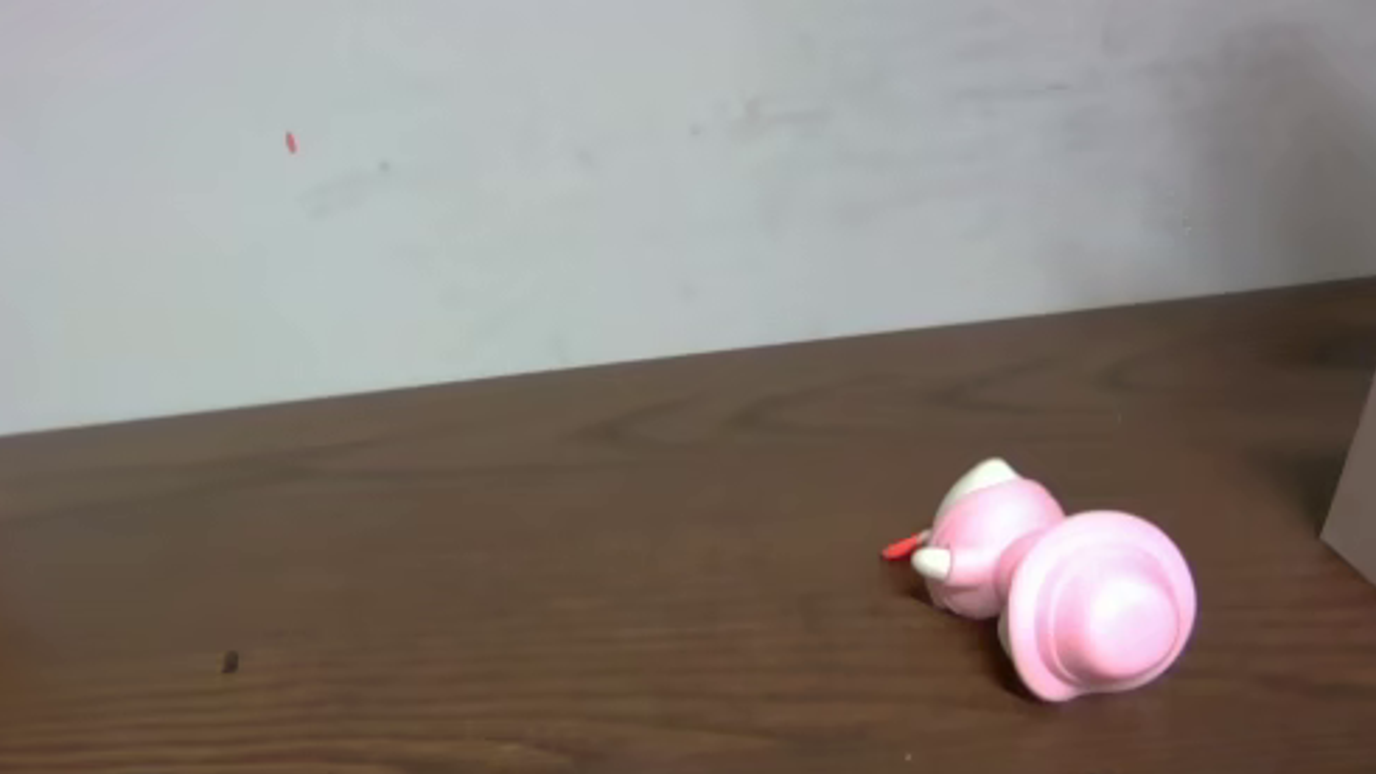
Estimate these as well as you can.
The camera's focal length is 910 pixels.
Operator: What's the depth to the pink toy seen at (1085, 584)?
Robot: 0.293 m
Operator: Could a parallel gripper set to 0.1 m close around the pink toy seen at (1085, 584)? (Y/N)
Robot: Y
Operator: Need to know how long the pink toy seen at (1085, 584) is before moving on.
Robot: 0.096 m
